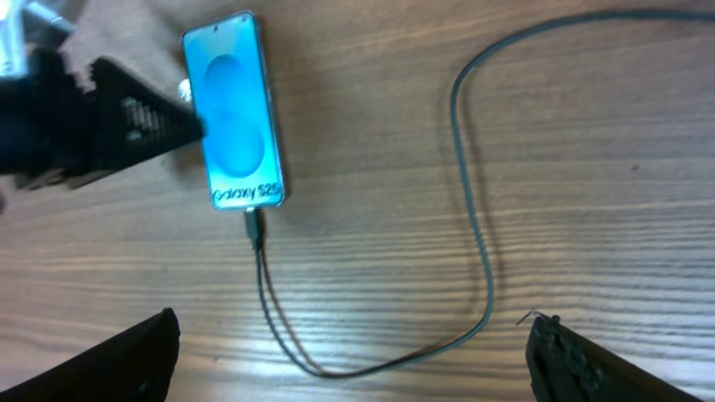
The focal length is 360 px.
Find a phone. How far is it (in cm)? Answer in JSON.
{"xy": [221, 44], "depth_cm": 27.8}
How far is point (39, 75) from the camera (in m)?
0.189
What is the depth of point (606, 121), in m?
0.224
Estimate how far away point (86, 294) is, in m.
0.379
